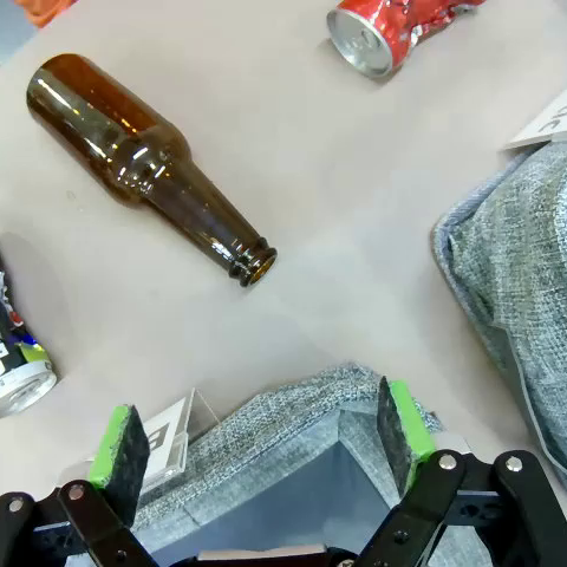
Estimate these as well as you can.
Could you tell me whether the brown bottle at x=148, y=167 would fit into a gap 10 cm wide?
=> Yes
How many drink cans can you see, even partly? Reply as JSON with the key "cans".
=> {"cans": 2}
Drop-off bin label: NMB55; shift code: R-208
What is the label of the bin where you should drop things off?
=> The drop-off bin label is NMB55.
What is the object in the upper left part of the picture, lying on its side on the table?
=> It is an empty-looking brown glass bottle.
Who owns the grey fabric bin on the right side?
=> Can't tell from the photo.
